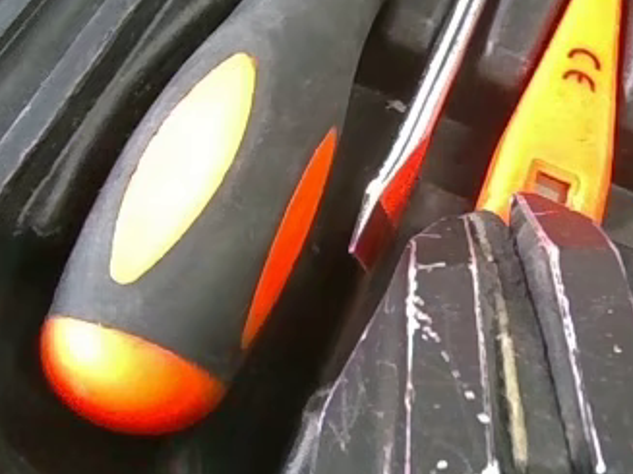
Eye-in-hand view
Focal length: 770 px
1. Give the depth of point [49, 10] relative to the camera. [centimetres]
It's about 10 centimetres away.
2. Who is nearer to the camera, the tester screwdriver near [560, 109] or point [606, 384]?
Point [606, 384].
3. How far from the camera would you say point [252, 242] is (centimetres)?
Somewhere near 9 centimetres.
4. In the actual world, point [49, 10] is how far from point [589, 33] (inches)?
They're about 3 inches apart.
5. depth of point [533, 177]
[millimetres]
Approximately 105 millimetres.
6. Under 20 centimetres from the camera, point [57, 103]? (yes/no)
Yes.
